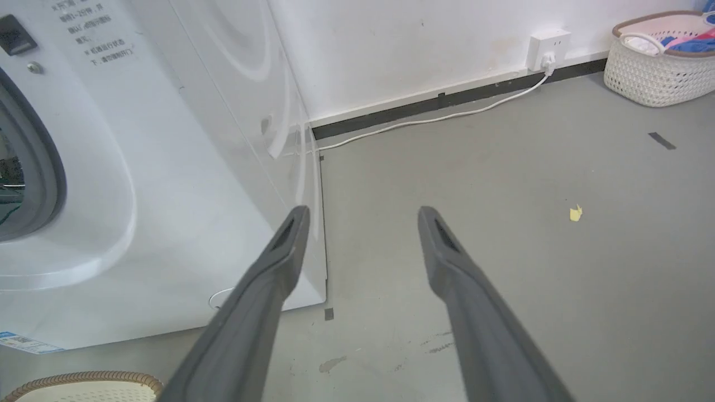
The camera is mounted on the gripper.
closest to cam between the surface at x=226, y=283 and the surface at x=124, y=210?

the surface at x=124, y=210

Estimate the distance between the camera and the yellow scrap.

55.5 centimeters

If I'm looking through this camera, how far away is the washing machine at pixel x=167, y=167?

24.6 centimeters

